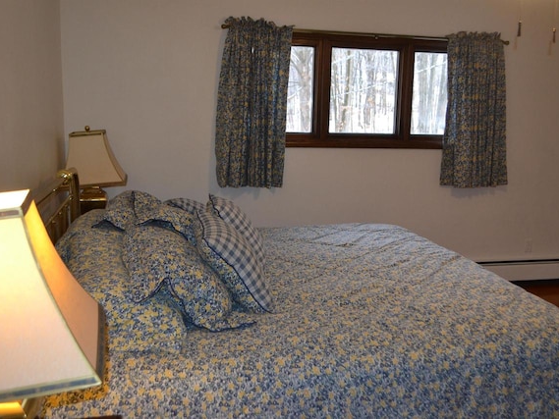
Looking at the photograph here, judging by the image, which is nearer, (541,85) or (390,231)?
(390,231)

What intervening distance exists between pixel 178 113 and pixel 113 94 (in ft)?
1.46

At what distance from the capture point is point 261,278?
1.84m

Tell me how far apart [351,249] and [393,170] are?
1.50 metres

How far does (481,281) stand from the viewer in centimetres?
213

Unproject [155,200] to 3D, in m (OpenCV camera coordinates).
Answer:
(-0.57, -0.04, 2.33)

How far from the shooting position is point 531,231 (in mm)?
4311

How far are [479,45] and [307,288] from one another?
2754mm

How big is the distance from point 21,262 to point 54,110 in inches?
102

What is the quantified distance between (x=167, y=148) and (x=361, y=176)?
1.48m

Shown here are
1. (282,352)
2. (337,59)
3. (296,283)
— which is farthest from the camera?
(337,59)

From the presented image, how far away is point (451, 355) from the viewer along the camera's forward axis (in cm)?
155

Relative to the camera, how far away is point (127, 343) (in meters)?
1.46

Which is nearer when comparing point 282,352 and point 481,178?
point 282,352

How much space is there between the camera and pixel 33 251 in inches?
26.1

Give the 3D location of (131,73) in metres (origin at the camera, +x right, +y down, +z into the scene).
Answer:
(-1.01, -0.93, 3.43)

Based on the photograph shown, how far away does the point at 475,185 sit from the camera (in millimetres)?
3971

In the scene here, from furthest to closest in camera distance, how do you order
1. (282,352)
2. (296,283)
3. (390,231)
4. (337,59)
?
(337,59) > (390,231) > (296,283) > (282,352)

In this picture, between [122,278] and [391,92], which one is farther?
[391,92]

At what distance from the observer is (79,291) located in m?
0.83

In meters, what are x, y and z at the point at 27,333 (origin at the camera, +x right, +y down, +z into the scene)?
(-0.33, 0.16, 0.66)

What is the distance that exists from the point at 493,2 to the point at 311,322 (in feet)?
11.0

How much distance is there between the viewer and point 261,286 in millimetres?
1811
